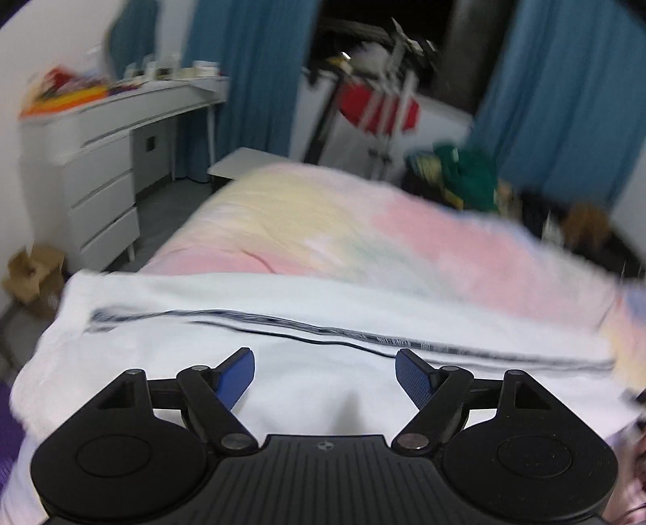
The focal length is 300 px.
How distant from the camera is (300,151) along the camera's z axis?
1.878 meters

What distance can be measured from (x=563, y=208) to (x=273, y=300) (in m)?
2.203

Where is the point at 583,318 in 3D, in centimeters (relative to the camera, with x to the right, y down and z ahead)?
(69.0, 9.7, 58.7)

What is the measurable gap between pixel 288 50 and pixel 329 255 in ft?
5.338

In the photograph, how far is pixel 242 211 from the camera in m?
0.540

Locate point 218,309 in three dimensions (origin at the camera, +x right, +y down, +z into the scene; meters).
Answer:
(-0.117, 0.029, 0.313)

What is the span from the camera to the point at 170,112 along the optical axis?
3.620 feet

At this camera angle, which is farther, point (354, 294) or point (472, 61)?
point (472, 61)

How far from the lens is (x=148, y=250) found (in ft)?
4.507

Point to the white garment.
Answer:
(307, 388)

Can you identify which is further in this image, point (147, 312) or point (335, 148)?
point (335, 148)

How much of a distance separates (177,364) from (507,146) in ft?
6.676

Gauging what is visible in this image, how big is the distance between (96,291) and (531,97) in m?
2.140

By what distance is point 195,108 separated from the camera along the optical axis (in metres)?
1.297

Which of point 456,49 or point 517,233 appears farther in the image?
point 456,49

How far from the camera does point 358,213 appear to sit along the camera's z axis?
62.5 centimetres

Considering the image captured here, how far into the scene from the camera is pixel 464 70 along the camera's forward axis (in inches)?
56.71

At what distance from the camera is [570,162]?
4.692ft
